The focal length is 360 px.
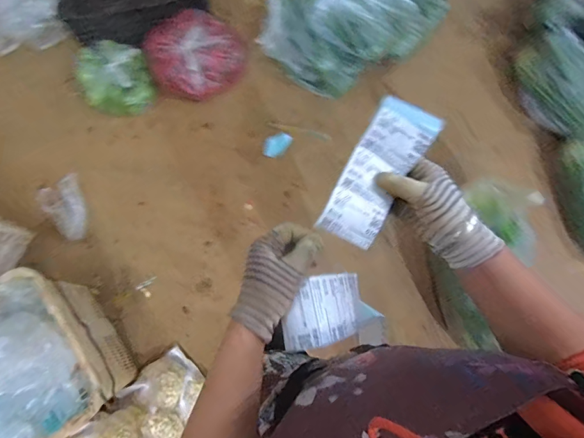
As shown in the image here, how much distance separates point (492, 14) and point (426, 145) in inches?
60.07

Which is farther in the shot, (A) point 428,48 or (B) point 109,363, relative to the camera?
(A) point 428,48

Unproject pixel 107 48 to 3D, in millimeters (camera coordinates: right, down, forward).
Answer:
(-741, -685, 1386)

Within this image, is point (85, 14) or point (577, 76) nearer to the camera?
point (577, 76)

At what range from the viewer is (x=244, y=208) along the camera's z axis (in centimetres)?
141.1

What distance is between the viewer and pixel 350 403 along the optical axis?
0.924 ft

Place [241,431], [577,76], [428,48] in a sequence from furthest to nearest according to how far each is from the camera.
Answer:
[428,48] → [577,76] → [241,431]

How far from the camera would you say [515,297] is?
1.272ft

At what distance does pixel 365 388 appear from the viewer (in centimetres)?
29.2

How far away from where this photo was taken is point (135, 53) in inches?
54.67

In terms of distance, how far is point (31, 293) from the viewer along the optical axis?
0.986m

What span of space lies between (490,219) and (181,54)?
4.000ft

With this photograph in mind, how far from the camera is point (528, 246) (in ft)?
3.476

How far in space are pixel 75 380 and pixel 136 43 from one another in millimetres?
1223

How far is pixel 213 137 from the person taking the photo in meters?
1.484

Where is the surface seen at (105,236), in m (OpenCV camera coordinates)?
(-0.719, 0.067, 1.362)

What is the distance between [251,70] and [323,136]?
1.387 feet

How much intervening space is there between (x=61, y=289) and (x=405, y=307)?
1133 millimetres

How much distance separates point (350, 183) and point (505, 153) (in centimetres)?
129.1

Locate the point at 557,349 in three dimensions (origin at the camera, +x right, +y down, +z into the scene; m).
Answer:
(0.265, 0.130, 0.370)

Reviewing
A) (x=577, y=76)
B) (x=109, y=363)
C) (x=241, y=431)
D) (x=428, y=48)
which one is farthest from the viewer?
(x=428, y=48)

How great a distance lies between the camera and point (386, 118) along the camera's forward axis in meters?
0.402
